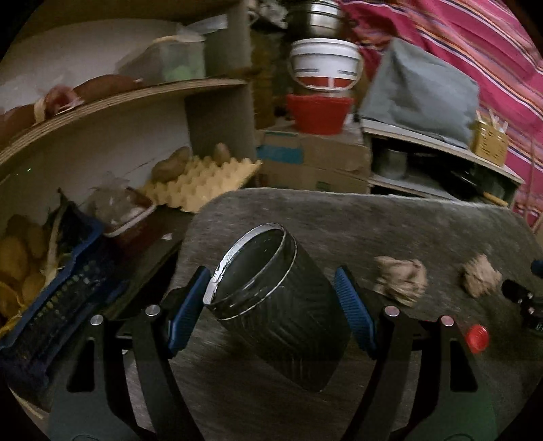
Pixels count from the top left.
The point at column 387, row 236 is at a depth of 9 inches.
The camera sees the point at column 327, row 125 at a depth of 24 inches.
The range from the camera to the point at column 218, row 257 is 9 inches.
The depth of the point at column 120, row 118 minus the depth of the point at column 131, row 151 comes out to -3 inches.
